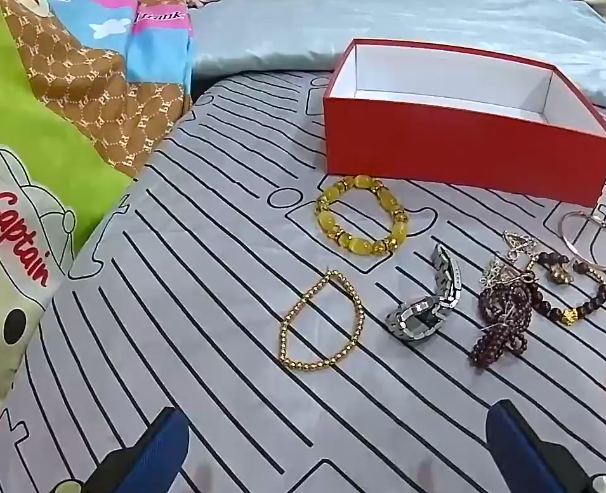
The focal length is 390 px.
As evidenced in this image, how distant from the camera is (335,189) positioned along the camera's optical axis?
0.281m

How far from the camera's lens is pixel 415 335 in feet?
0.621

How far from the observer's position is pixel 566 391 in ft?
0.529

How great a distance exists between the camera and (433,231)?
0.821ft

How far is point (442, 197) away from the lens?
27.4 cm

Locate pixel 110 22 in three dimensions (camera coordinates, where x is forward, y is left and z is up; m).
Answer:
(0.451, 0.282, 0.333)

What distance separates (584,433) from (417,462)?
92 millimetres

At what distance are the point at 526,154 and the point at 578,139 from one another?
43 mm

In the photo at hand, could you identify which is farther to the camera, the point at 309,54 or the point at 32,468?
the point at 309,54

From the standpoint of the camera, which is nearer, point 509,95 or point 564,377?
point 564,377

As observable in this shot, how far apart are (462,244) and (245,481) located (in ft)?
0.628

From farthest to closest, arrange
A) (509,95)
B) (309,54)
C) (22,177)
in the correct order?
(309,54), (509,95), (22,177)

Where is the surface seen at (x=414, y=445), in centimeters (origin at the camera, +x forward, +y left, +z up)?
(15.6, -5.0, -9.0)

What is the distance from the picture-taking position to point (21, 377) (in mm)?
196

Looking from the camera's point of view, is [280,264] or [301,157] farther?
[301,157]

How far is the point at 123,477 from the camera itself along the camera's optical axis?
7.2cm

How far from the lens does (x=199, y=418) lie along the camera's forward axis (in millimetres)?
176

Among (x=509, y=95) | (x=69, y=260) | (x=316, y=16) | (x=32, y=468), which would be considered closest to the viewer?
(x=32, y=468)

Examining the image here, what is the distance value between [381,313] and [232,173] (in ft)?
0.579

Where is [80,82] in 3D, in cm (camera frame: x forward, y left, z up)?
(36.5, 25.4, 19.3)

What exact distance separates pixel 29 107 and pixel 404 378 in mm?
376

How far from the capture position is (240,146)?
34.7cm

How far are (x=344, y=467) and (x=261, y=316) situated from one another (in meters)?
0.095
